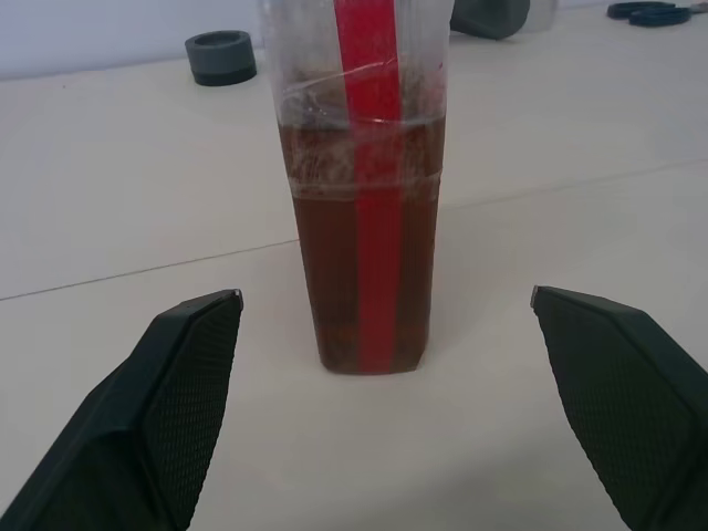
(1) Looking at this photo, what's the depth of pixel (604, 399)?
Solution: Somewhere near 3.0 inches.
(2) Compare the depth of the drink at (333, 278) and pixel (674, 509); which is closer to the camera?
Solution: Pixel (674, 509) is the nearer one.
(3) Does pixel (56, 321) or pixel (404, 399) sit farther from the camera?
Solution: My answer is pixel (56, 321).
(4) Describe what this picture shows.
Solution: A clear container with a red vertical stripe, partly filled with brown liquid, stands on a pale surface between two dark gripper fingers, with a few other objects behind it.
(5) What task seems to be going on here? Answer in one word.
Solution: Grasping
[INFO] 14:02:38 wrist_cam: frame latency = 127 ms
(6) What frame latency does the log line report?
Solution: The log line reports a frame latency of 127 ms.
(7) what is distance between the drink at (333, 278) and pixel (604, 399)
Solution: I'd say 3.2 inches.
